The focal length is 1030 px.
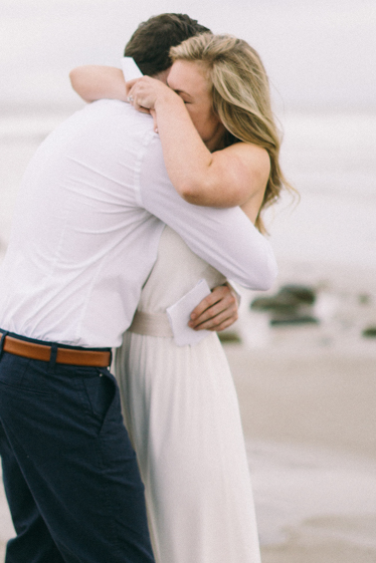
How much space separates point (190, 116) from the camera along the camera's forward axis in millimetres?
3023

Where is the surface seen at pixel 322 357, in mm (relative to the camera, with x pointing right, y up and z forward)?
(1169, -667, 9138)

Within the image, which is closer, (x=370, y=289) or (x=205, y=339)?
(x=205, y=339)

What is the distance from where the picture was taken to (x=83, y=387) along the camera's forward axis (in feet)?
9.25

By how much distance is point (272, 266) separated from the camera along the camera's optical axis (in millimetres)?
2988

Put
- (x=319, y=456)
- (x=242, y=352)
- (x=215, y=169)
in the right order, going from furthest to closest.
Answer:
(x=242, y=352), (x=319, y=456), (x=215, y=169)

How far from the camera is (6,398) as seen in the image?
2859mm

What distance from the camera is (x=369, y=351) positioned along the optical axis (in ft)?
30.7

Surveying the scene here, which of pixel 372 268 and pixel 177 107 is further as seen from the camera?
pixel 372 268

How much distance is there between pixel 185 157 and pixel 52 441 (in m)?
0.86

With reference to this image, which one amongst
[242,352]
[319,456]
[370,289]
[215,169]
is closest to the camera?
[215,169]

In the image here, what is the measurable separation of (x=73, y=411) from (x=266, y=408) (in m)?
4.96

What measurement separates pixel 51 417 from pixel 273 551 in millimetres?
2722

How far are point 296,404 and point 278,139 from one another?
485 centimetres

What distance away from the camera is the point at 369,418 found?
749cm

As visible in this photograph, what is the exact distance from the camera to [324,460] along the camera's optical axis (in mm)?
6665

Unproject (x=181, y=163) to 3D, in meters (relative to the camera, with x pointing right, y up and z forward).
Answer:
(-0.02, 0.32, 2.74)

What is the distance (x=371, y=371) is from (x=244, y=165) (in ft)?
20.0

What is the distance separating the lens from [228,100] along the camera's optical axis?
2.95 meters

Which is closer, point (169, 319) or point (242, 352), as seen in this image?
point (169, 319)

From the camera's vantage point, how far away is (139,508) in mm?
2905

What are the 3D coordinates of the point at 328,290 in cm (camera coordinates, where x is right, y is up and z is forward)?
(164, -10, 1222)

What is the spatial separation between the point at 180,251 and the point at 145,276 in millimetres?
140
